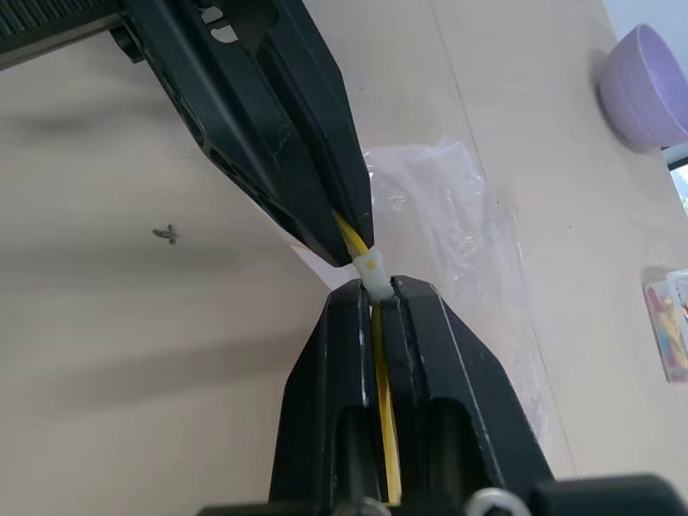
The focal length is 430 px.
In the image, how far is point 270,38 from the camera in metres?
0.090

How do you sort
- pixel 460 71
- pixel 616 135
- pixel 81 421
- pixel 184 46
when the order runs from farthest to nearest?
pixel 616 135
pixel 460 71
pixel 81 421
pixel 184 46

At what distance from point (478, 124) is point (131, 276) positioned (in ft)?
0.758

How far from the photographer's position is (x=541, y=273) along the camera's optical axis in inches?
10.37

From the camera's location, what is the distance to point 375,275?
93mm

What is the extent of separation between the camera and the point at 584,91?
0.402m

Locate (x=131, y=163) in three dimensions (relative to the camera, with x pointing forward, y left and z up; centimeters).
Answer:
(14.6, 7.1, 3.2)

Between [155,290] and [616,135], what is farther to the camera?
[616,135]

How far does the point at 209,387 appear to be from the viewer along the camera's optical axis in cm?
13.9

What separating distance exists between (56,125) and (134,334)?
7.2 centimetres

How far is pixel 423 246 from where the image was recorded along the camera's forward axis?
0.679 ft

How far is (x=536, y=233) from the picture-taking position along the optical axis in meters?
0.275

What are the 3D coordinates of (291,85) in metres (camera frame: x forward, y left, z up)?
(0.091, 0.010, 0.037)

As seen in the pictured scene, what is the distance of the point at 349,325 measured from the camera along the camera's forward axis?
2.94 inches

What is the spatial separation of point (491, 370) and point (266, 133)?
0.208 feet

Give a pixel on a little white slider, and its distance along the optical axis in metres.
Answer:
(372,277), 0.093 metres

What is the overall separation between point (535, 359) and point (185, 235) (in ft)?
0.643

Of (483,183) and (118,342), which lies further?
(483,183)
